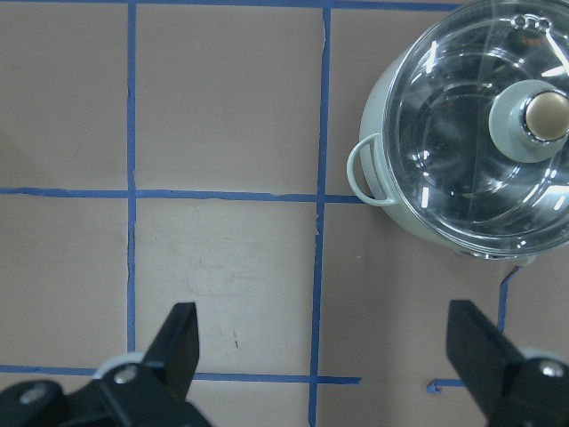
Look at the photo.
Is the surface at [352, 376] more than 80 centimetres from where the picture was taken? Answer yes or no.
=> No
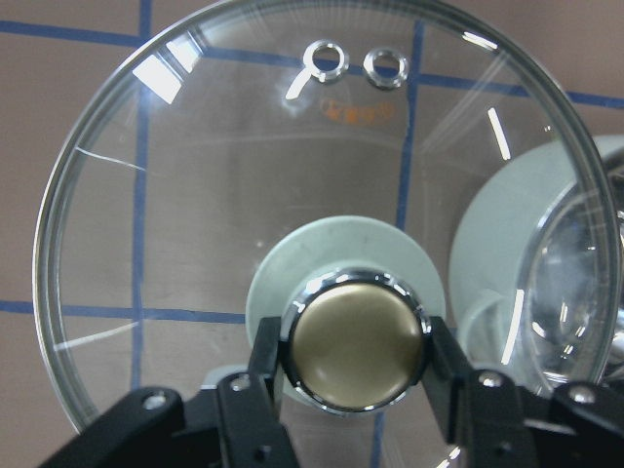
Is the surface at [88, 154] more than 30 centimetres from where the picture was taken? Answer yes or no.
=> No
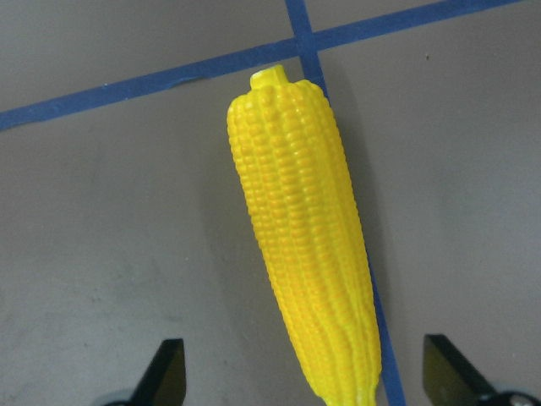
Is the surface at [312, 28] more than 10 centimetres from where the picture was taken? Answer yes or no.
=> Yes
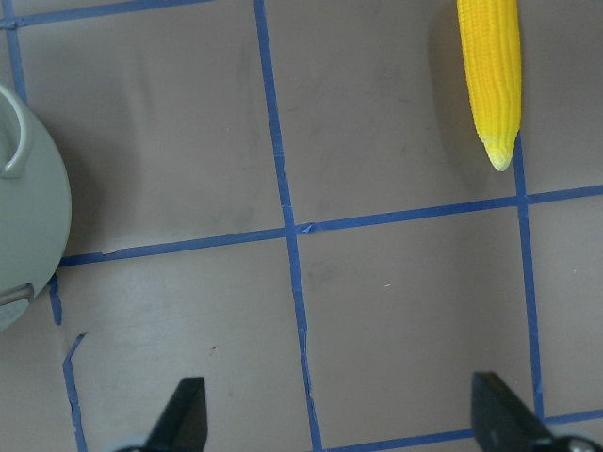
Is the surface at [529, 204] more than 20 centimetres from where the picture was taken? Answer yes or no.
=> Yes
